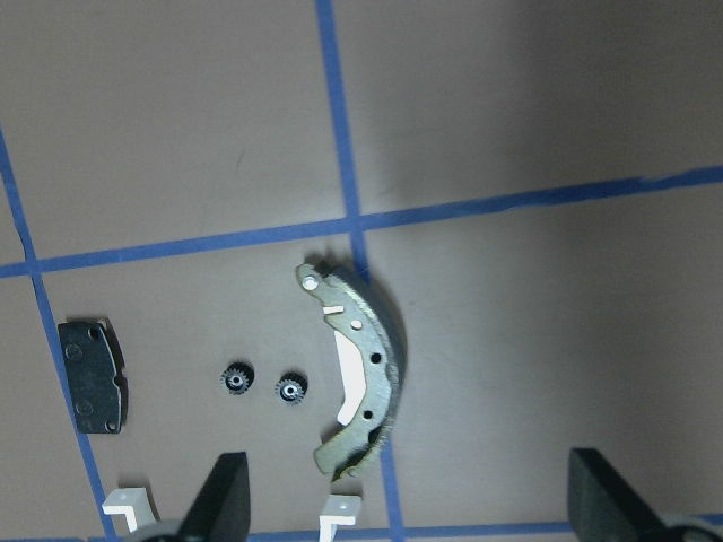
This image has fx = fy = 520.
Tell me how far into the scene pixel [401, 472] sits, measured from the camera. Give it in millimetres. Roughly 384 mm from the viewpoint.
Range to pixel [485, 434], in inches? About 14.5 in.
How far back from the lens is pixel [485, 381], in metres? I'd say 0.357 m.
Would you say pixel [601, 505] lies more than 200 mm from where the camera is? No.
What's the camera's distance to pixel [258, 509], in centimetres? Estimated at 40.7 cm.
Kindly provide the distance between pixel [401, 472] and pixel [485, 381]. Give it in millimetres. The distance is about 95 mm.
